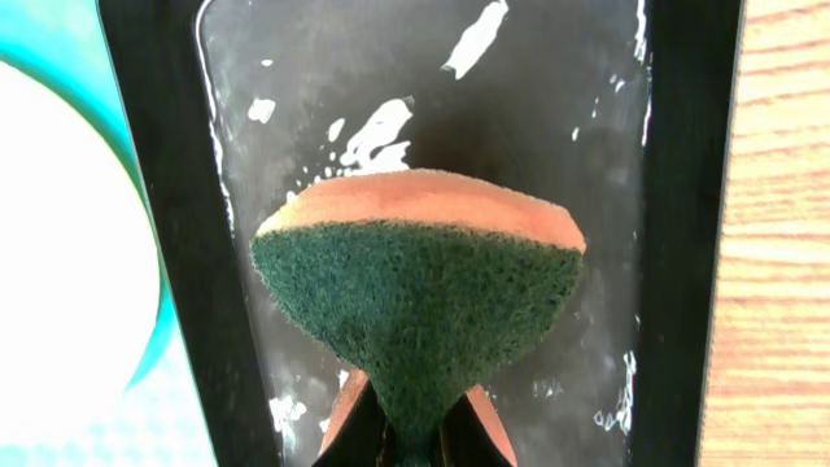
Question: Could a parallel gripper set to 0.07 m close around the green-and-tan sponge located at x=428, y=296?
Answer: Yes.

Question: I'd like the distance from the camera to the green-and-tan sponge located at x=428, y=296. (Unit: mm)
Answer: 70 mm.

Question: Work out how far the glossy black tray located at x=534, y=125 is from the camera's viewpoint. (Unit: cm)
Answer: 16.5 cm.

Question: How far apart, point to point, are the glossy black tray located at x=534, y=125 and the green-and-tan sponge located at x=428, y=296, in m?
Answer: 0.118 m.

